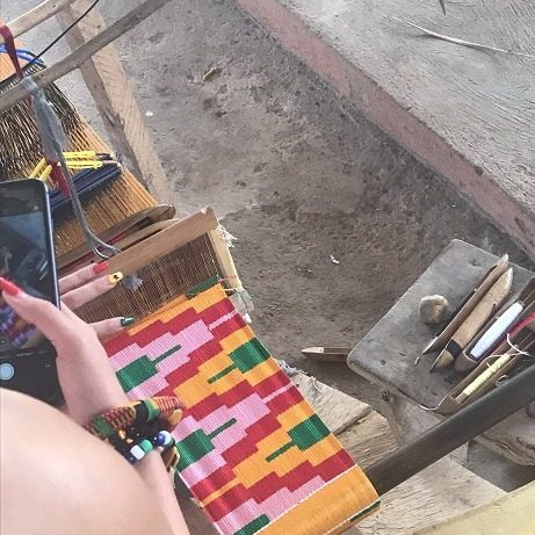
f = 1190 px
The real-world distance between the wooden plank bench @ [429, 389] and the metal rod @ [489, 410] is approximately 0.25 metres.
The camera sees the wooden plank bench @ [429, 389] at a depth of 1.43 metres.
The estimated distance from the beaded bracelet @ [141, 428] to the wooden board @ [418, 490] is 0.69 metres.
Seen from the camera, the beaded bracelet @ [141, 428] lies at a depth of 1.02 metres.
The range from the camera to the metal rod @ [489, 410] is 1.18 metres.
The distance between the lens and the wooden board @ [418, 490] is 1.64 metres.
Pixel [332, 226] appears at a camera distance of 2.09 metres.
